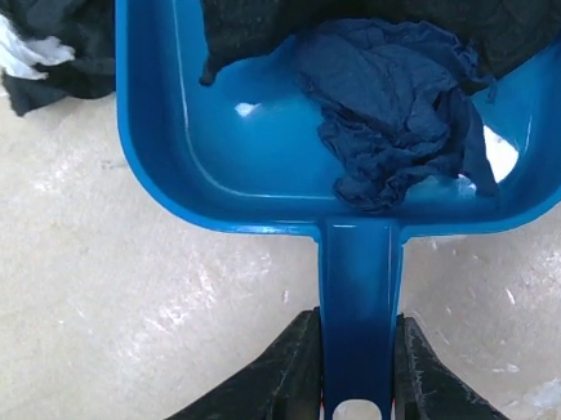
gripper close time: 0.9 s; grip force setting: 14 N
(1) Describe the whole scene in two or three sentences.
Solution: A shiny blue dustpan lies on a pale, marked floor, with a crumpled dark blue wad and some black material in its pan. Its handle points toward the bottom of the view, where black gripper fingers sit on either side of it. A black and white crumpled item lies on the floor at the upper left.
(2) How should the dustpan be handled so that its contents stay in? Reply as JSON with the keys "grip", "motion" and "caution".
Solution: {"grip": "hold the handle firmly from both sides", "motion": "lift slowly and keep the pan level", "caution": "do not tip the open edge down, or the loose material may slide out"}
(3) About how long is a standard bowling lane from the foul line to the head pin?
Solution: It is 60 feet, or about 18.3 metres, long.
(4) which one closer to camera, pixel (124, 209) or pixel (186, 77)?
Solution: pixel (186, 77)
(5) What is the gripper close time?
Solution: 0.9 s
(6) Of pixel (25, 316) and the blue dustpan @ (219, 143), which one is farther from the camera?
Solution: pixel (25, 316)
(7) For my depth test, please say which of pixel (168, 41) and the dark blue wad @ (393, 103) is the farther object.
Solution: pixel (168, 41)
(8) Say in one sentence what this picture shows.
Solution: A blue dustpan holding crumpled dark material is seen from above on a pale, scuffed floor, with black gripper fingers at its handle.
